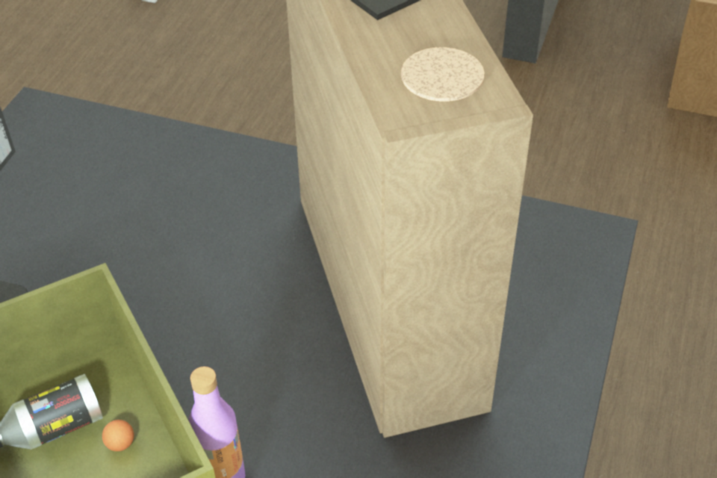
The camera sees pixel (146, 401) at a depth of 1.51 meters.
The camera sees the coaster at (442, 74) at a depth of 1.13 meters.
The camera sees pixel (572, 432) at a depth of 1.47 meters.
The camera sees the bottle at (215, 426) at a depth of 1.29 meters.
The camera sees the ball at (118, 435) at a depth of 1.42 meters.
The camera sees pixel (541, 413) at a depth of 1.49 meters.
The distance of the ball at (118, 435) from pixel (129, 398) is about 0.10 meters.
